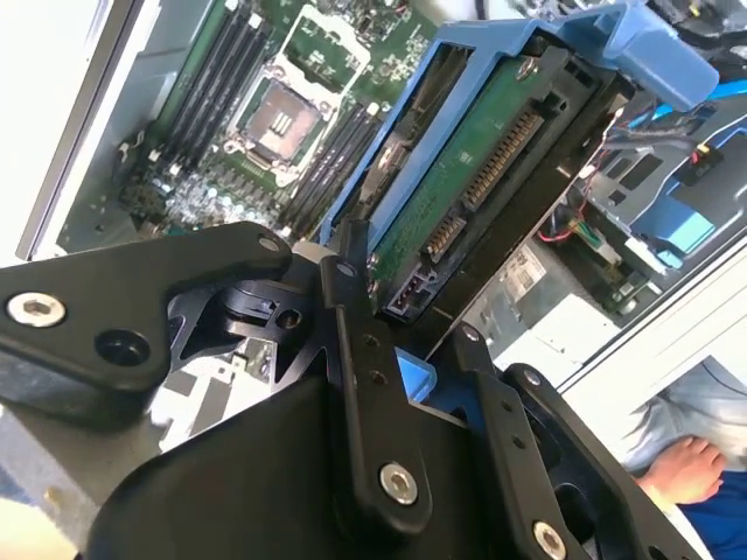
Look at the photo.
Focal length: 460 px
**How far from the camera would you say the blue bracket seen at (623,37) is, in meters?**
approximately 0.087 meters

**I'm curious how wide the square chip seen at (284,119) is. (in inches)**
approximately 1.9 inches

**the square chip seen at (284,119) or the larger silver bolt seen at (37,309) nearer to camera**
the larger silver bolt

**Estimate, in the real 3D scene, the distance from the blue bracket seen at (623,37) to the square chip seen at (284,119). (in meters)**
approximately 0.374 meters

